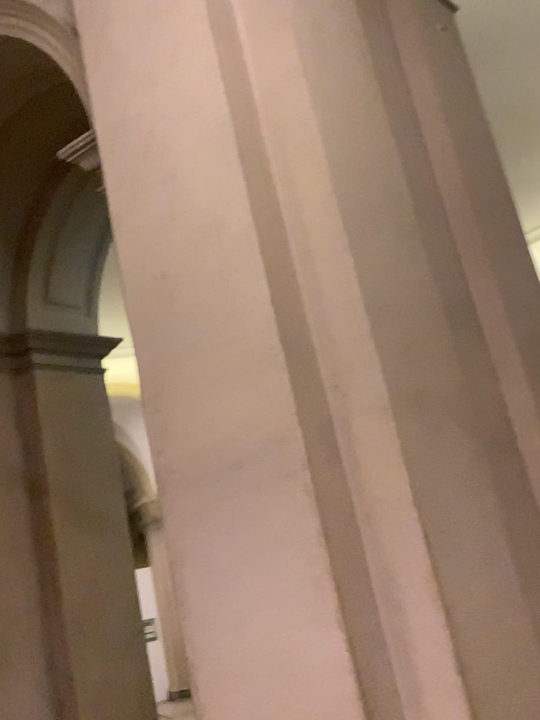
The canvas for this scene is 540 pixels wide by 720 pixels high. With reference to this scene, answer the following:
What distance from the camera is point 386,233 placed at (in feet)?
9.24

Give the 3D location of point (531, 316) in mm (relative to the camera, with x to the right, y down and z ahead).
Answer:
(1025, -173, 3688)

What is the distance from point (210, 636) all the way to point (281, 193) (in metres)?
1.25

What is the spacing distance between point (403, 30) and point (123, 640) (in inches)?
131

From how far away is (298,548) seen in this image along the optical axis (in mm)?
2441

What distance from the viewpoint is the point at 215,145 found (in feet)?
8.93

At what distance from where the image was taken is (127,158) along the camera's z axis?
2948 mm

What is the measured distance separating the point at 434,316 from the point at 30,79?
2.43m

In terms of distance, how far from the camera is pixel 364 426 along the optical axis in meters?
2.55

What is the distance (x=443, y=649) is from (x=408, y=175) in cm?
168

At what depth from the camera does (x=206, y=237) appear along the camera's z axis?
2.72 m

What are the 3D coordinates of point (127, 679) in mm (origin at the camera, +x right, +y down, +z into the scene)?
(-725, 1621, 4944)

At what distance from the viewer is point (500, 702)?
2.47 meters

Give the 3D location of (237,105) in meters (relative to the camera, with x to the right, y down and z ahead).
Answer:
(-0.10, -0.76, 2.77)

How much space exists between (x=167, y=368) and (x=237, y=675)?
2.80 ft

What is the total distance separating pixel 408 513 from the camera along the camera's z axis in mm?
2455

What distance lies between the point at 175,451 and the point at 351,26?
1598mm

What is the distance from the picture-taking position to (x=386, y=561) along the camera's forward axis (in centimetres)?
246
